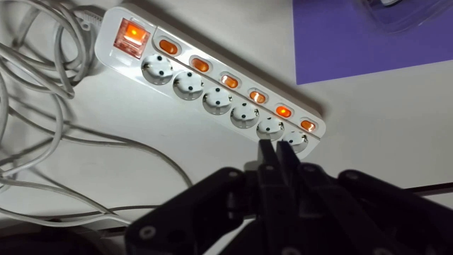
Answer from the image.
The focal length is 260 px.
* **the power strip at 148,50 aperture needed:** 0.077 meters.
* **estimated depth of the power strip at 148,50:** 0.304 meters.
* **the power strip at 148,50 estimated length:** 0.312 meters.
